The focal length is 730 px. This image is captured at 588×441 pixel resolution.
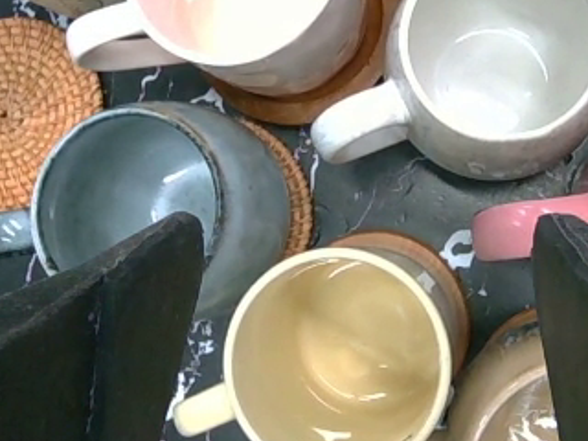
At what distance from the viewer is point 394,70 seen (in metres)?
0.27

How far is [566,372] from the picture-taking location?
0.12 m

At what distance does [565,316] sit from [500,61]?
234 mm

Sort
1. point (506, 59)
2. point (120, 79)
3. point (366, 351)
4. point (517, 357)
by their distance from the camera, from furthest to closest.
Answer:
1. point (120, 79)
2. point (366, 351)
3. point (506, 59)
4. point (517, 357)

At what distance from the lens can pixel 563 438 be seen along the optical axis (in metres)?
0.12

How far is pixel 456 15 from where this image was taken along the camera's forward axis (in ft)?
0.99

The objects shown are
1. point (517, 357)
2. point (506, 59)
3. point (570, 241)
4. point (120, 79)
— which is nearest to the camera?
point (570, 241)

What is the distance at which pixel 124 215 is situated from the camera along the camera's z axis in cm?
35.6

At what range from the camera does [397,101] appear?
10.79 inches

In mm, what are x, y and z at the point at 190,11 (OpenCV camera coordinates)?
(-45, -90, 315)

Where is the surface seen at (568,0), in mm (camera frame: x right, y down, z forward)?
(108, -86, 266)

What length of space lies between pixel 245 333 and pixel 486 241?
9.5cm

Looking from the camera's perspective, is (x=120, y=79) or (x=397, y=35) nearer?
(x=397, y=35)

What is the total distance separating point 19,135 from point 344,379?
0.700ft

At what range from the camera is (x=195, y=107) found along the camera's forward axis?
309 mm

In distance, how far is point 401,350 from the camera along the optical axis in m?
0.35

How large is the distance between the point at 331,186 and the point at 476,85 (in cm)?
8.8

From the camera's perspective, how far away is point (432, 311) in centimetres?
24.9

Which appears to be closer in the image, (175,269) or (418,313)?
(175,269)

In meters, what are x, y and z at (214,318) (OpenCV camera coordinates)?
(-0.039, 0.048, 0.380)

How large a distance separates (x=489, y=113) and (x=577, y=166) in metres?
0.05

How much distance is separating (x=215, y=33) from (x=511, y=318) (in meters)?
0.19

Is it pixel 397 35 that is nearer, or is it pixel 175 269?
pixel 175 269
